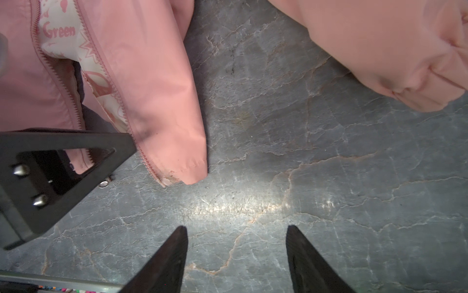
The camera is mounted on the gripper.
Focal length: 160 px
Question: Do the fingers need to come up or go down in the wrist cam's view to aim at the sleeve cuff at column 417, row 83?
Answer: Up.

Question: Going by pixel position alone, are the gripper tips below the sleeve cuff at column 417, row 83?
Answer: Yes.

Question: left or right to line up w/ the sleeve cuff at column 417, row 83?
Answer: Right.

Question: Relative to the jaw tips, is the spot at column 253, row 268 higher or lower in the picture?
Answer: Lower.

